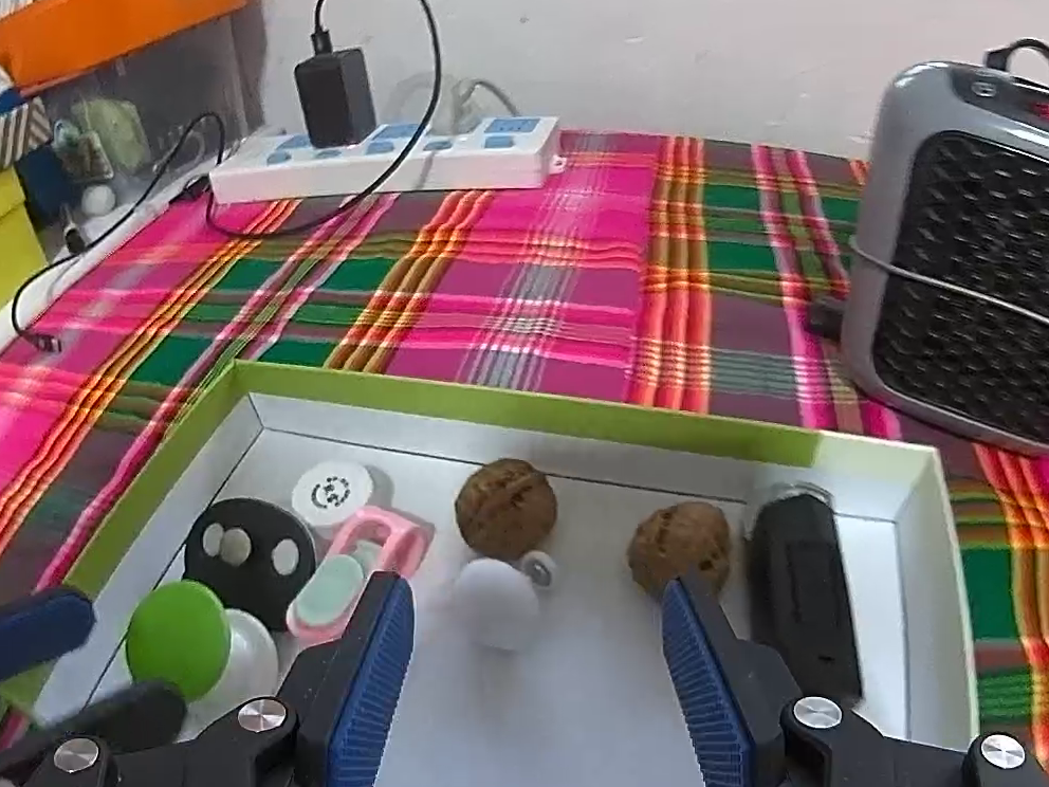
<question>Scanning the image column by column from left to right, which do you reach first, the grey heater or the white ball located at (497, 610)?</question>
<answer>The white ball.</answer>
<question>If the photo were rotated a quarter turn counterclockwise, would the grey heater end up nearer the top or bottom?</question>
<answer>Top.</answer>
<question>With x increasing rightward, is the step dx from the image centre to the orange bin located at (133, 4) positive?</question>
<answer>No.</answer>
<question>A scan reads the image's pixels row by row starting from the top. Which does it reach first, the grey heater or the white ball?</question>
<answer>The grey heater.</answer>
